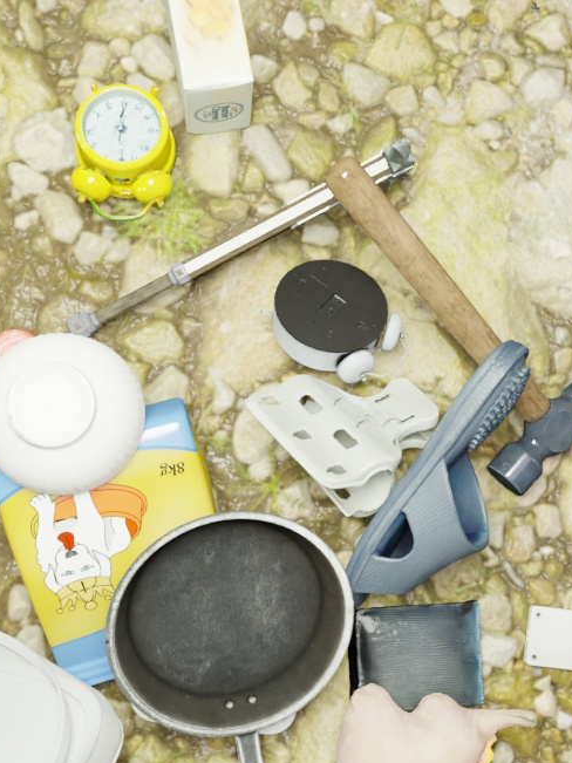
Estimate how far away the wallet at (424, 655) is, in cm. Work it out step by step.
Opposite edges: (349, 655), (481, 655)
Physical size across the view ≈ 11.1 cm
Size in pixels = 481 - 349 = 132 px
Focal length ≈ 1080 px
Distance = focal length * physical size / size in pixels = 1080 * 11.1 / 132 = 90.8 cm
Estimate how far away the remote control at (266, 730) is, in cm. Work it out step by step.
Opposite edges: (135, 716), (292, 725)
Physical size across the view ≈ 13.0 cm
Size in pixels = sqrt((292 - 135)^2 + (725 - 716)^2) = 157 px
Distance = focal length * physical size / size in pixels = 1080 * 13.0 / 157 = 89.4 cm
